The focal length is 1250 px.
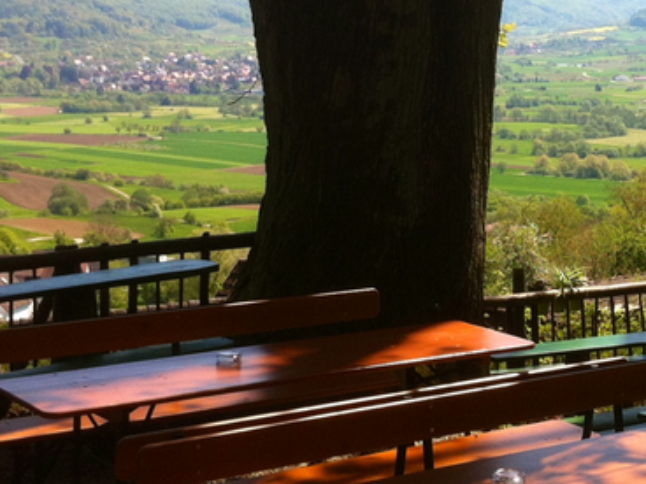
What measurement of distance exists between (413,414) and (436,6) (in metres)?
3.20

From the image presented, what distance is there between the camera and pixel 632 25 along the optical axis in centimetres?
6492

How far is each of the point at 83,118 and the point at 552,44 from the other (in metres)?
29.3

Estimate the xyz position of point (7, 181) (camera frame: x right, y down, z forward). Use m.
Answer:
(-12.29, -2.40, 50.34)

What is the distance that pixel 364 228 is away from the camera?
6411 mm

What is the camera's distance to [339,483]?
426 cm

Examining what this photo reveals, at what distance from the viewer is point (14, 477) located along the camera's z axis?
214 inches

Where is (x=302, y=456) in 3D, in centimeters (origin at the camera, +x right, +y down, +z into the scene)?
(-5, 60, 351)

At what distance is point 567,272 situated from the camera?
45.6 ft

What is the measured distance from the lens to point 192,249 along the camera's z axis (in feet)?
25.7

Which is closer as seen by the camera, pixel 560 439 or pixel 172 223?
pixel 560 439

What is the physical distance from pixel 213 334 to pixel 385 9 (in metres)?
1.96

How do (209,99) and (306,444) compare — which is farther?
(209,99)

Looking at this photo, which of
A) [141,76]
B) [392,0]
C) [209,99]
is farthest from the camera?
[209,99]

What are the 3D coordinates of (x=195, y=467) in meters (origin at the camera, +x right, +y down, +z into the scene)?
(-0.33, 0.59, 3.33)

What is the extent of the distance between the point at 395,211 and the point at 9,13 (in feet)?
163

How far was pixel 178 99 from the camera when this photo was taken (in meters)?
67.7

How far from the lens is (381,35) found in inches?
250

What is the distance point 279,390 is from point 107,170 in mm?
51616

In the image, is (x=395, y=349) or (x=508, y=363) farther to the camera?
(x=508, y=363)

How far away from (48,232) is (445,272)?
116 feet

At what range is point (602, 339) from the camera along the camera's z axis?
709cm

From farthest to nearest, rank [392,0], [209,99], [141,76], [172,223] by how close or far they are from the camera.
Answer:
[209,99] → [141,76] → [172,223] → [392,0]
